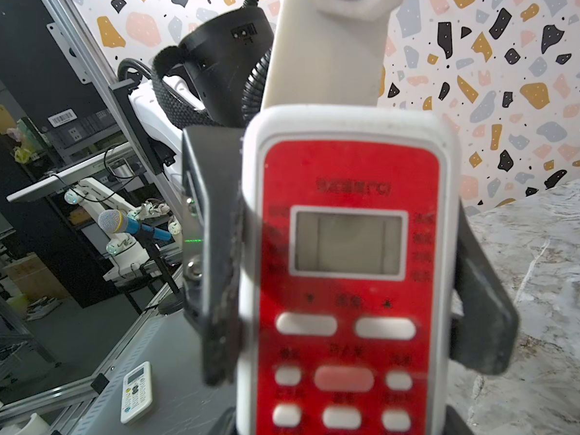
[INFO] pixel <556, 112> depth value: 59.6 centimeters
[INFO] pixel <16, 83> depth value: 87.9 centimeters
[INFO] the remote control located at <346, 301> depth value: 7.3 centimeters
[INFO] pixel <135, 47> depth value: 69.6 centimeters
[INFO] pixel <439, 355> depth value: 6.9 centimeters
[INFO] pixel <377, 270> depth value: 7.2 centimeters
